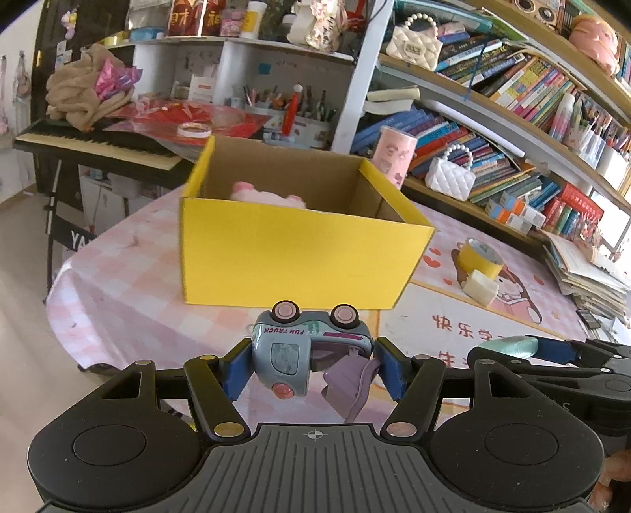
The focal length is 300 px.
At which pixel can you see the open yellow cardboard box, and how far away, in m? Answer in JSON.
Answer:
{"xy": [292, 247], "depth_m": 0.252}

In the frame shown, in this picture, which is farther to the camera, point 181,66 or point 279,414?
point 181,66

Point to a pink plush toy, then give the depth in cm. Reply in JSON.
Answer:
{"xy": [268, 195], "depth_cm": 29.7}

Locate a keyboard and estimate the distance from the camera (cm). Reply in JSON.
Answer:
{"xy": [99, 144], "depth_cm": 52.9}

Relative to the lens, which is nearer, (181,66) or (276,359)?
(276,359)

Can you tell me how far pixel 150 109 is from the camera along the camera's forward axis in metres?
0.630

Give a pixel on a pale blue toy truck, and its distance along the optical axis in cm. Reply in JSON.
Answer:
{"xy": [306, 349], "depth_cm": 12.0}

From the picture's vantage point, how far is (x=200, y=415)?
0.064m

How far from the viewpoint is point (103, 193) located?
3.219 feet

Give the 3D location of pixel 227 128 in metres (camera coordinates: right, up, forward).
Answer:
(-0.209, 0.339, 0.611)

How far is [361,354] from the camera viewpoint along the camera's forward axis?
12.6cm

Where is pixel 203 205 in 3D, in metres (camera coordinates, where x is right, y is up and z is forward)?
(-0.086, 0.052, 0.209)

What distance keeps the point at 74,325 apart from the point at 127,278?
0.152 m

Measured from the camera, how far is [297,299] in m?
0.296

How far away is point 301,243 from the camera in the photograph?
0.251m

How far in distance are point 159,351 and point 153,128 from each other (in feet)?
1.695

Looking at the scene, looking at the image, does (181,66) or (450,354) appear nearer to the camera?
(450,354)

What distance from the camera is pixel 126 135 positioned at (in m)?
0.513

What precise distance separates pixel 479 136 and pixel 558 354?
66.8 centimetres

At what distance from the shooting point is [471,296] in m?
0.413

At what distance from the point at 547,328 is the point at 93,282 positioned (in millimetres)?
685
